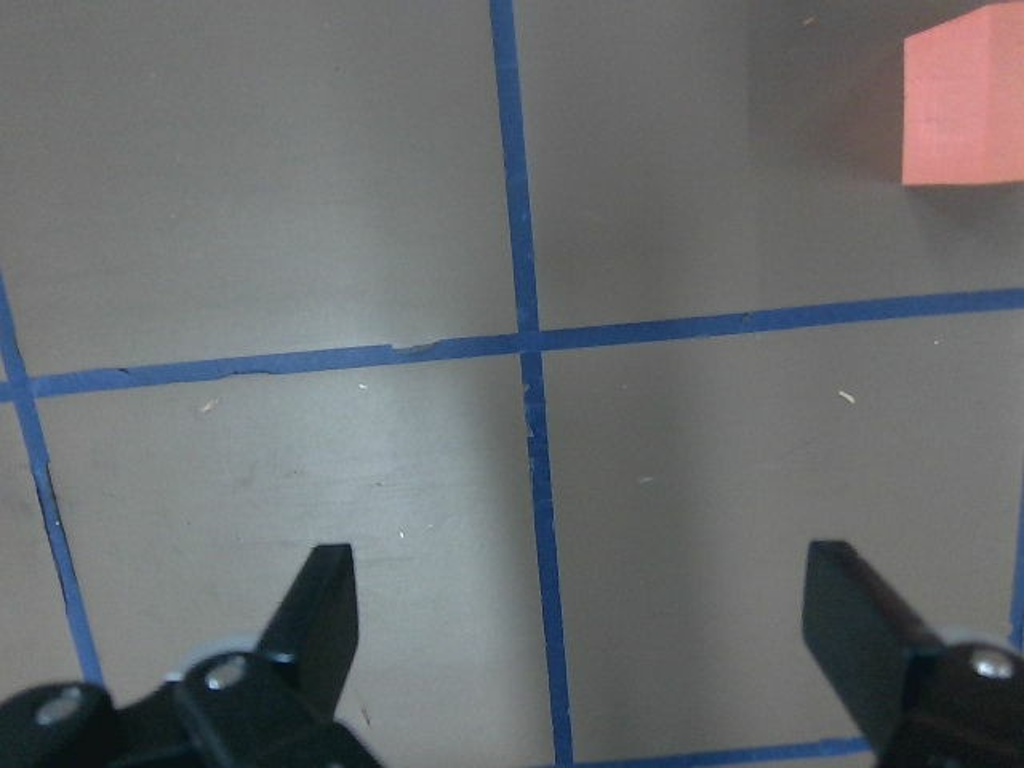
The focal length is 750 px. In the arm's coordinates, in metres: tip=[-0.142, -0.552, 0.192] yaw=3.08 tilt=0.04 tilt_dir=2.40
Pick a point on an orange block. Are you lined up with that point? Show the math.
Orange block: pixel (965, 63)
Where the gripper would land: (547, 368)
Error right in the picture ≈ 0.158 m
Error up in the picture ≈ 0.125 m
Picture right, in the arm's axes = (cos(yaw), sin(yaw)) = (cos(3.08), sin(3.08)) = (-0.998, 0.062)
Picture up, in the arm's axes = (-sin(yaw), cos(yaw)) = (-0.062, -0.998)
Move = error right · picture right + error up · picture up = 0.158 · (-0.998, 0.062) + 0.125 · (-0.062, -0.998) = (-0.165, -0.115) m
New position = tip + move = (-0.142, -0.552) + (-0.165, -0.115) = (-0.307, -0.667) m
Distance to move = √((-0.165)² + (-0.115)²) = 0.201 m
Lined up (within 0.02 m)? 0.201 ≥ 0.02, so no
